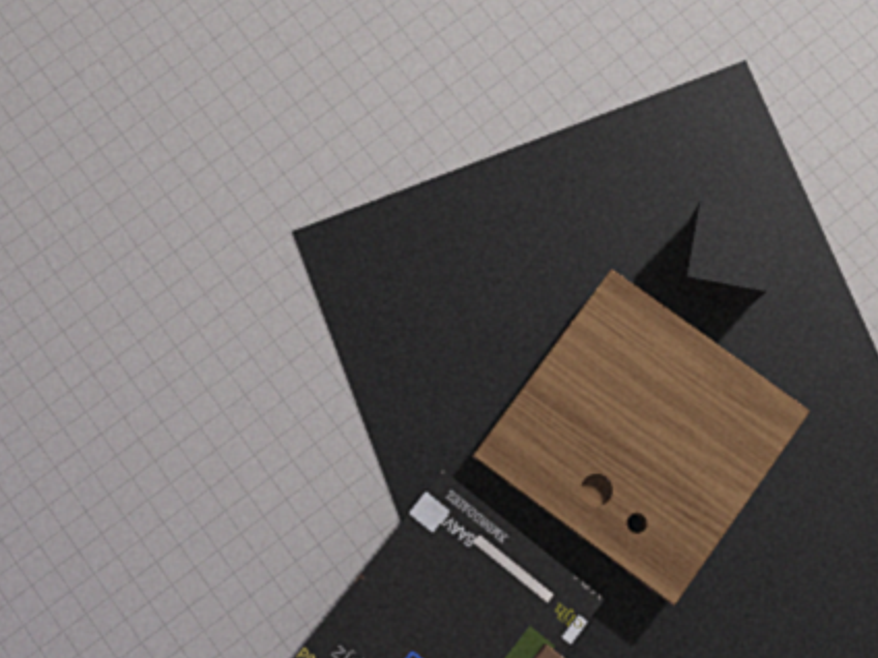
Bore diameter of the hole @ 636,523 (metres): 0.011
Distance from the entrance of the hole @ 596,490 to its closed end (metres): 0.007
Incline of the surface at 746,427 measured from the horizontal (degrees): 0
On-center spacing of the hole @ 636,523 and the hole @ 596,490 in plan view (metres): 0.027
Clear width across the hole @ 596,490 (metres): 0.017
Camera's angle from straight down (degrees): 10
